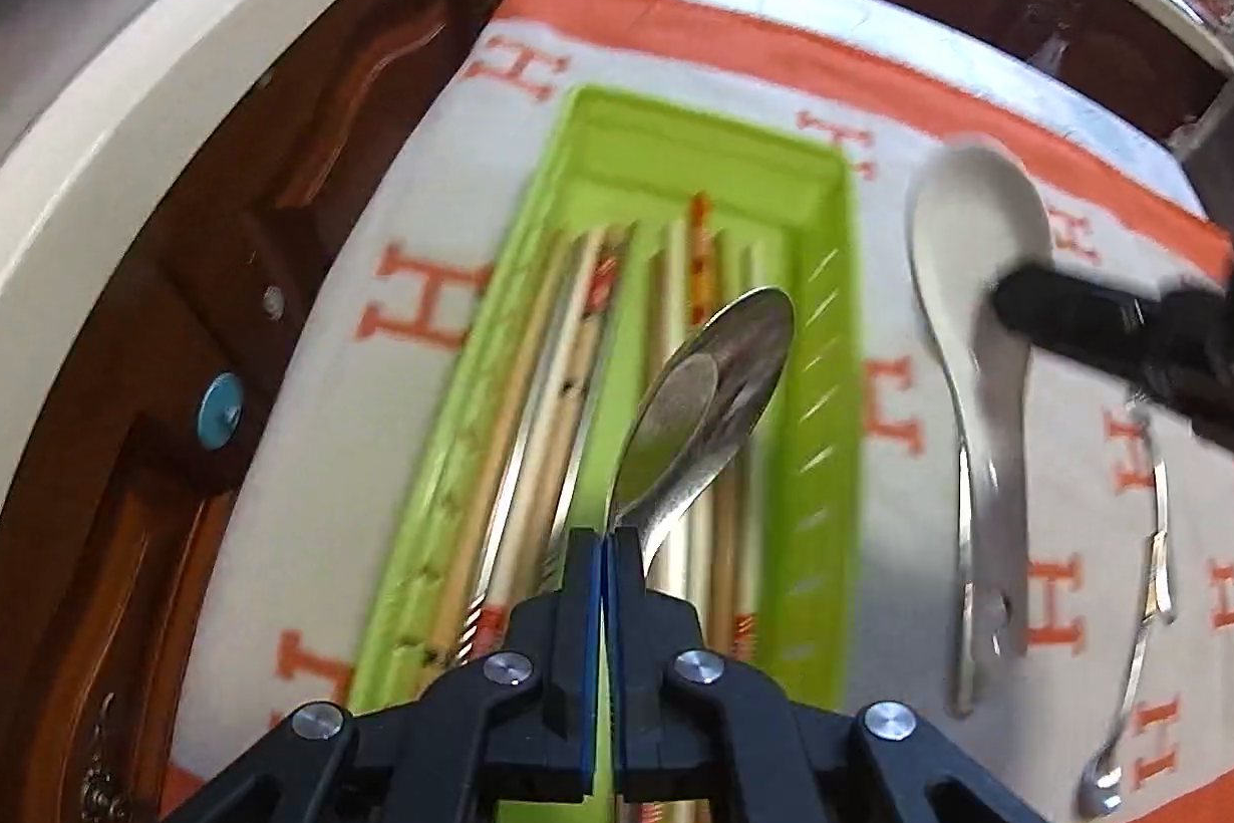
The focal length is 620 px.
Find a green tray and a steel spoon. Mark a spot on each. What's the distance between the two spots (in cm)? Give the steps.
Green tray: pixel (603, 126), depth ≈ 24.0 cm
Steel spoon: pixel (711, 387), depth ≈ 15.5 cm
Gap in the image plane ≈ 10.9 cm
Depth gap = 24.0 − 15.5 = 8.5 cm
Straight-line distance = √(gap in the image plane² + depth gap²) = √(10.9² + 8.5²) = 13.8 cm
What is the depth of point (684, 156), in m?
0.245
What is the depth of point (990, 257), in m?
0.129
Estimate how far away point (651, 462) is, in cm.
14.5
